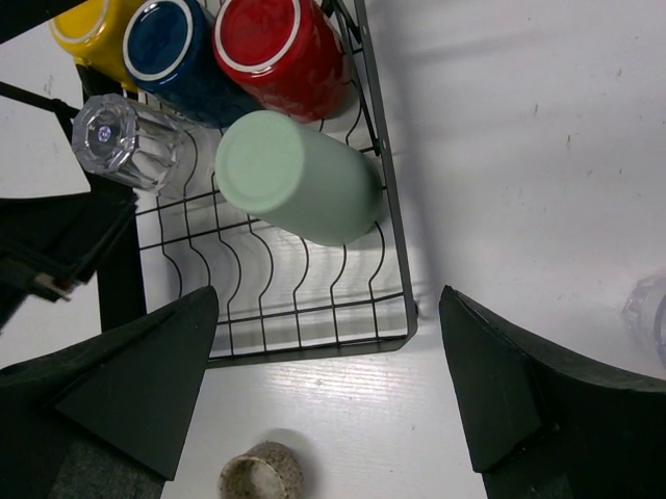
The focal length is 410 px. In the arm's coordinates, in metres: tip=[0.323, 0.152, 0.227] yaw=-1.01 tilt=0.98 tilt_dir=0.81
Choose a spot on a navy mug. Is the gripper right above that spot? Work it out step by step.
Navy mug: at (168, 46)
Where the gripper would land: (426, 283)
Offset right in the picture ≈ -0.175 m
Offset up in the picture ≈ 0.186 m
Picture right, in the arm's axes = (cos(yaw), sin(yaw)) = (cos(-1.01), sin(-1.01)) = (0.532, -0.847)
Picture up, in the arm's axes = (-sin(yaw), cos(yaw)) = (0.847, 0.532)
Move = offset right * picture right + offset up * picture up = -0.175 * (0.532, -0.847) + 0.186 * (0.847, 0.532) = (0.064, 0.247) m
Goal = tip + move = (0.323, 0.152) + (0.064, 0.247) = (0.387, 0.399) m
Length of the move = sqrt(0.064^2 + 0.247^2) = 0.255 m
Lined up (within 0.02 m)? 0.255 >= 0.02, so no
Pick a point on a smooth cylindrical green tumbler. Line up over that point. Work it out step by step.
Smooth cylindrical green tumbler: at (283, 172)
Where the gripper would land: (426, 283)
Offset right in the picture ≈ -0.052 m
Offset up in the picture ≈ 0.066 m
Picture right, in the arm's axes = (cos(yaw), sin(yaw)) = (cos(-1.01), sin(-1.01)) = (0.532, -0.847)
Picture up, in the arm's axes = (-sin(yaw), cos(yaw)) = (0.847, 0.532)
Move = offset right * picture right + offset up * picture up = -0.052 * (0.532, -0.847) + 0.066 * (0.847, 0.532) = (0.028, 0.079) m
Goal = tip + move = (0.323, 0.152) + (0.028, 0.079) = (0.351, 0.231) m
Length of the move = sqrt(0.028^2 + 0.079^2) = 0.084 m
Already lined up (within 0.02 m)? 0.084 >= 0.02, so no
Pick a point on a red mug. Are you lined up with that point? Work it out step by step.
Red mug: at (278, 47)
Where the gripper would land: (426, 283)
Offset right in the picture ≈ -0.079 m
Offset up in the picture ≈ 0.165 m
Picture right, in the arm's axes = (cos(yaw), sin(yaw)) = (cos(-1.01), sin(-1.01)) = (0.532, -0.847)
Picture up, in the arm's axes = (-sin(yaw), cos(yaw)) = (0.847, 0.532)
Move = offset right * picture right + offset up * picture up = -0.079 * (0.532, -0.847) + 0.165 * (0.847, 0.532) = (0.098, 0.155) m
Goal = tip + move = (0.323, 0.152) + (0.098, 0.155) = (0.421, 0.307) m
Length of the move = sqrt(0.098^2 + 0.155^2) = 0.183 m
Lined up (within 0.02 m)? 0.183 >= 0.02, so no
